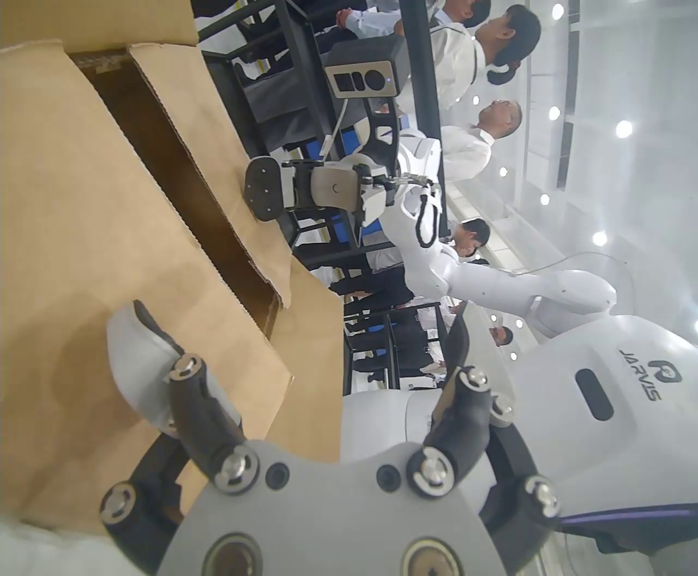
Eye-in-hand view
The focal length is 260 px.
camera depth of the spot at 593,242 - 163.4 in
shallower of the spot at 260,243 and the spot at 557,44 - the spot at 260,243
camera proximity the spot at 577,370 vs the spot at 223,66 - the spot at 577,370
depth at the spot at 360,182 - 9.4 in
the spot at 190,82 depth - 7.6 in
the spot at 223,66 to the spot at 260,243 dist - 43.7 in
